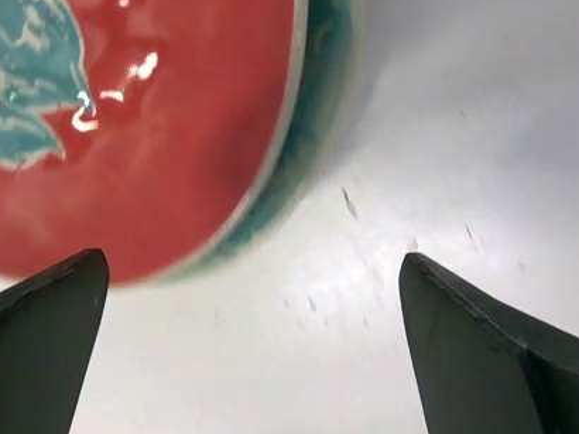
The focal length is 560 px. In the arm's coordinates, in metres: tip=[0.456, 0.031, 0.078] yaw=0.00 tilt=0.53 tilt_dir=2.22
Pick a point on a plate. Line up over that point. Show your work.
Plate: pixel (57, 45)
Spot straight below the gripper: (313, 178)
Offset right in the image ≈ -0.077 m
Offset up in the image ≈ 0.048 m
Image right, in the arm's axes = (cos(yaw), sin(yaw)) = (cos(0.00), sin(0.00)) = (1.000, 0.000)
Image up, in the arm's axes = (-sin(yaw), cos(yaw)) = (0.000, 1.000)
Move = offset right × image right + offset up × image up = -0.077 × (1.000, 0.000) + 0.048 × (0.000, 1.000) = (-0.077, 0.048) m
Target = tip + move = (0.456, 0.031) + (-0.077, 0.048) = (0.379, 0.079) m
Distance to move = √((-0.077)² + 0.048²) = 0.091 m
Lined up to begin with (within 0.02 m)? 0.091 ≥ 0.02, so no
